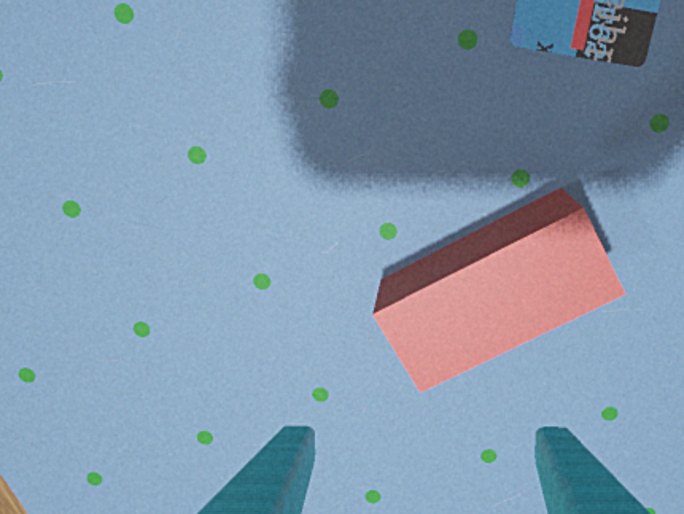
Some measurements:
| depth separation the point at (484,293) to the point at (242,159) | 0.035 meters |
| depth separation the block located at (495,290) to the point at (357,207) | 0.035 meters |
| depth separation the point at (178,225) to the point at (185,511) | 0.049 meters |
